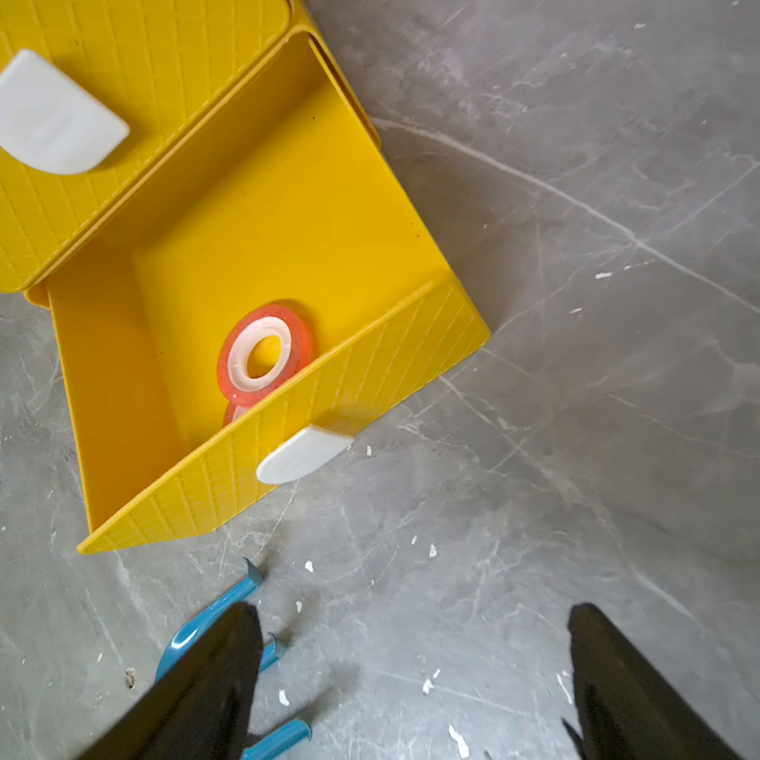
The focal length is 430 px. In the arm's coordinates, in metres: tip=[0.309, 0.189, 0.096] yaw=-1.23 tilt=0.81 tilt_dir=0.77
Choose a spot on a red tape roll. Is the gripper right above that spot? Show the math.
Red tape roll: pixel (267, 323)
Spot straight below the gripper: (494, 571)
Gap right in the picture ≈ -0.114 m
Gap up in the picture ≈ 0.113 m
Picture right, in the arm's axes = (cos(yaw), sin(yaw)) = (cos(-1.23), sin(-1.23)) = (0.334, -0.942)
Picture up, in the arm's axes = (-sin(yaw), cos(yaw)) = (0.942, 0.334)
Move = gap right × picture right + gap up × picture up = -0.114 × (0.334, -0.942) + 0.113 × (0.942, 0.334) = (0.068, 0.145) m
Target = tip + move = (0.309, 0.189) + (0.068, 0.145) = (0.377, 0.334) m
Distance to move = √(0.068² + 0.145²) = 0.160 m
Lined up (within 0.02 m)? 0.160 ≥ 0.02, so no
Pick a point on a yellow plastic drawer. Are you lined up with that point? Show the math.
Yellow plastic drawer: pixel (272, 212)
Spot straight below the gripper: (494, 571)
Gap right in the picture ≈ -0.124 m
Gap up in the picture ≈ 0.184 m
Picture right, in the arm's axes = (cos(yaw), sin(yaw)) = (cos(-1.23), sin(-1.23)) = (0.334, -0.942)
Picture up, in the arm's axes = (-sin(yaw), cos(yaw)) = (0.942, 0.334)
Move = gap right × picture right + gap up × picture up = -0.124 × (0.334, -0.942) + 0.184 × (0.942, 0.334) = (0.132, 0.178) m
Target = tip + move = (0.309, 0.189) + (0.132, 0.178) = (0.441, 0.367) m
Distance to move = √(0.132² + 0.178²) = 0.222 m
Lined up (within 0.02 m)? 0.222 ≥ 0.02, so no
